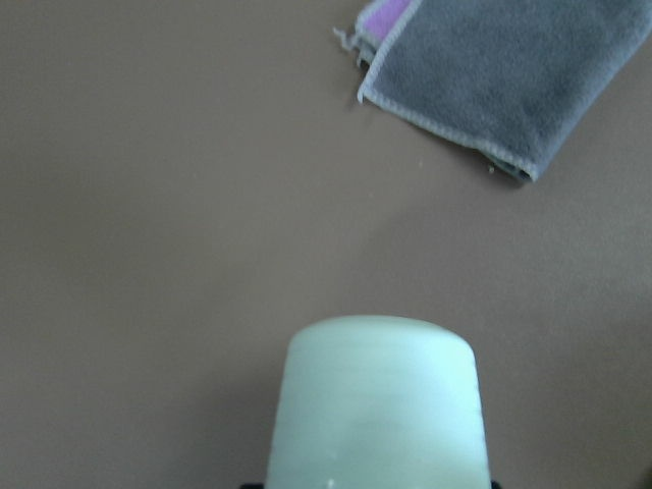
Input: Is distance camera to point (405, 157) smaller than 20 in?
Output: Yes.
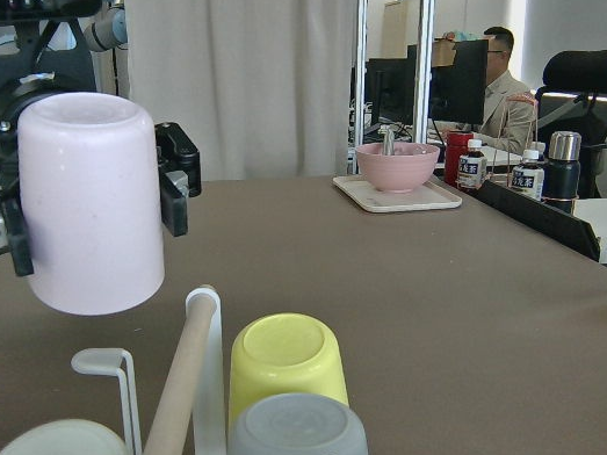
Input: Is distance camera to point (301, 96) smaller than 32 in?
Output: No.
